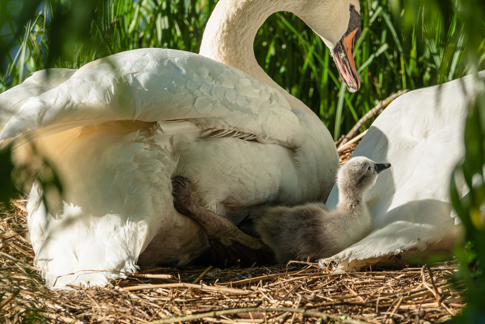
Input: How wide is the twig on nest seen at (186, 286) where the fingers would close on it?
Output: 0.6 cm
Input: please estimate depth for the twig on nest seen at (186, 286)
Output: 78.2 cm
Input: how far apart the cygnet's body seen at (320, 220) and the twig on nest seen at (186, 286)
Output: 21.2 cm
Input: length the twig on nest seen at (186, 286) please
Output: 14.1 cm
Input: How long is the cygnet's body seen at (320, 220) please?
Output: 18.9 cm
